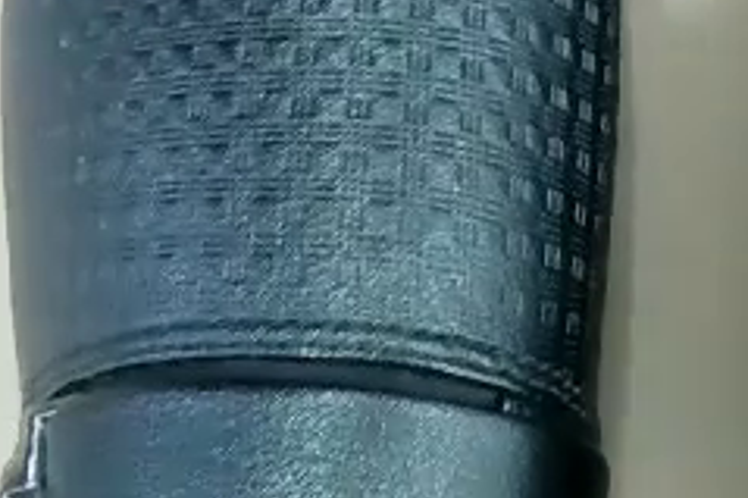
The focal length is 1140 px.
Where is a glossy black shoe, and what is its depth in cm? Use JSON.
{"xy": [311, 39], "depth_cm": 11.5}
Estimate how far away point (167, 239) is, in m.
0.11
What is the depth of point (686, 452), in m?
0.20
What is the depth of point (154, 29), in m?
0.12
